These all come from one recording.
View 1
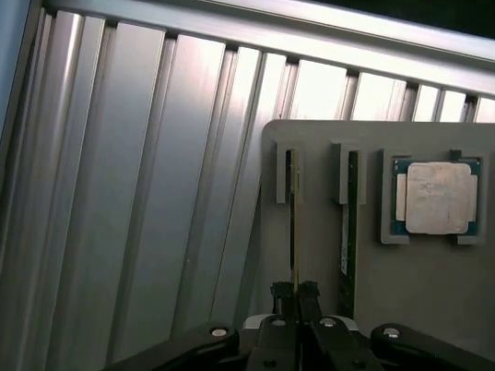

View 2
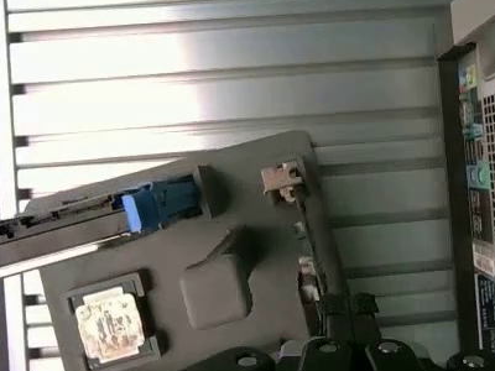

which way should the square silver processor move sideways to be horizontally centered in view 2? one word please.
right

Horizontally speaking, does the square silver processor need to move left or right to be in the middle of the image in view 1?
left

